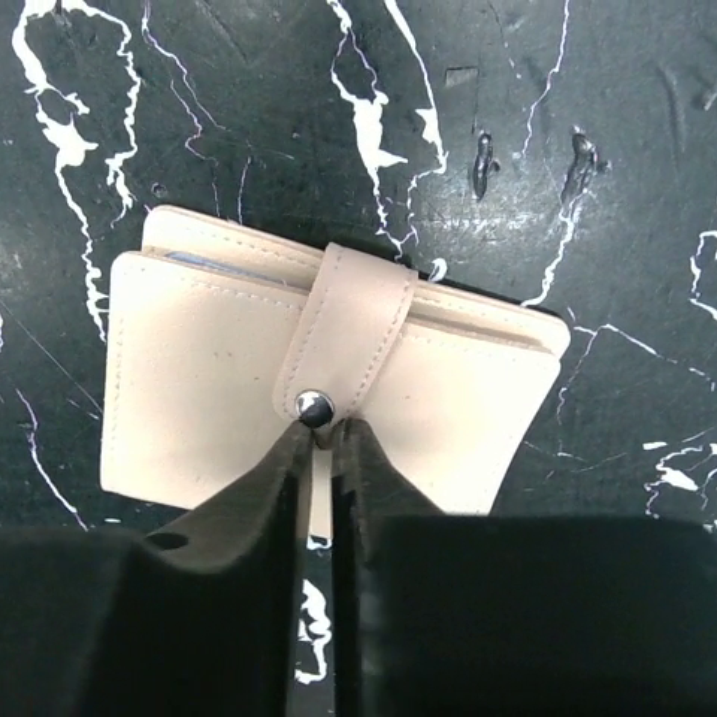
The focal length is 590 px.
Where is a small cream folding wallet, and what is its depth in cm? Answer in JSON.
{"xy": [238, 320], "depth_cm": 13.5}
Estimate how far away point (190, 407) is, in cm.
14.7
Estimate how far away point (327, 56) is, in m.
0.117
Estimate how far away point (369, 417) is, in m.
0.149
